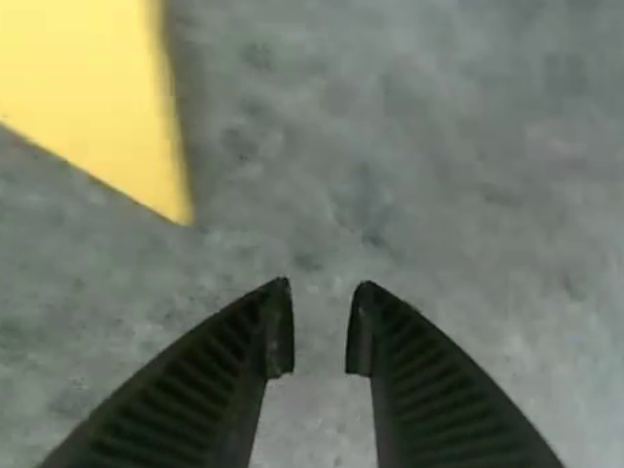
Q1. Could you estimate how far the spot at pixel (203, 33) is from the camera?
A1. around 4.3 inches

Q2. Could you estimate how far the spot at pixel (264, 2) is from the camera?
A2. around 4.3 inches

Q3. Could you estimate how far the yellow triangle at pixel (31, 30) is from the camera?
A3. around 4.1 inches

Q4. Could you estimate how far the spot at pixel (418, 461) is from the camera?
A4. around 3.3 inches

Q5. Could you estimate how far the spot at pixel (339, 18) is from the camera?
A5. around 4.5 inches

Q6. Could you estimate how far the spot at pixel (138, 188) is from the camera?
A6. around 4.8 inches

